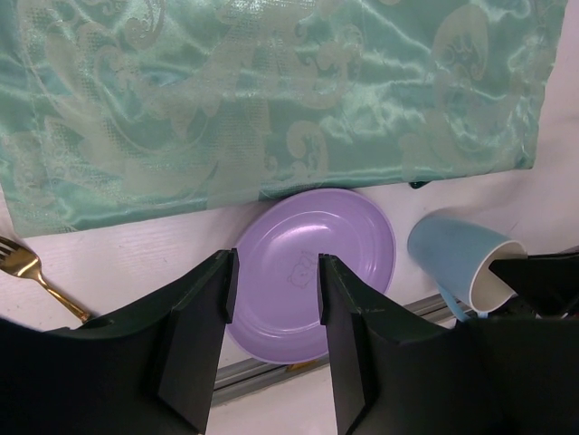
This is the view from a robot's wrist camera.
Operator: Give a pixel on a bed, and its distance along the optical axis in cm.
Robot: No bed in view, so I can't say.
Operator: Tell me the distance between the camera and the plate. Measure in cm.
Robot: Looks like 38.7cm.
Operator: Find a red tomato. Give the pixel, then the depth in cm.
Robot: I can't answer that: there isn't a red tomato in the photo.
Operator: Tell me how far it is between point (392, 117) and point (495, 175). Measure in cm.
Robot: My estimate is 20.1cm.
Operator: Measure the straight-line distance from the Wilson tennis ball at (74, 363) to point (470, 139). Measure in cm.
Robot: I don't see any Wilson tennis ball in this image.
